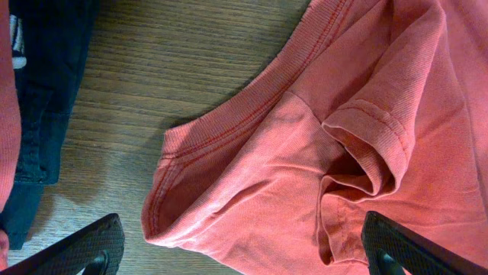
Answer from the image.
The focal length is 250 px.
Work out how the tool tip must move in its own frame to touch the red fabric at (348, 137).
1: 57 millimeters left / 13 millimeters up / 51 millimeters forward 2: 57 millimeters right / 13 millimeters up / 51 millimeters forward
-> 2
left or right of the gripper, the dark garment at (58, 20)?
1: left 2: right
-> 1
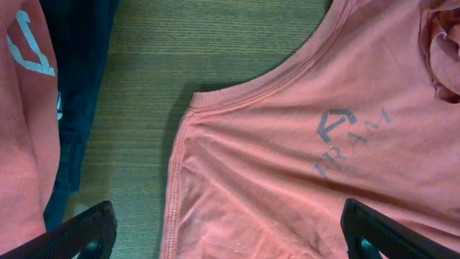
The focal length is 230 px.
Work out how the tool tip must move in its own frame to touch the dark garment at (79, 18).
1: 110 millimeters left / 71 millimeters up / 117 millimeters forward 2: 110 millimeters left / 71 millimeters down / 117 millimeters forward 3: 110 millimeters right / 71 millimeters down / 117 millimeters forward 4: 110 millimeters right / 71 millimeters up / 117 millimeters forward
-> 1
left or right of the gripper, the T-shirt at (334, 130)?
1: right 2: left
-> 1
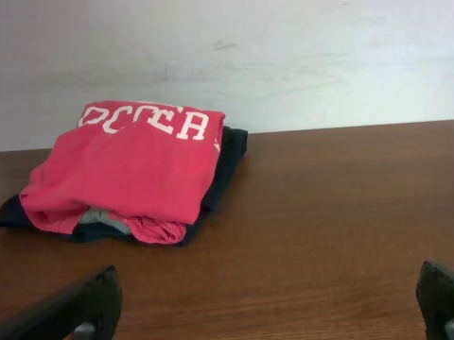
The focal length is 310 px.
left or right of the gripper, the red fabric at (129, 166)?
1: right 2: left
-> 2
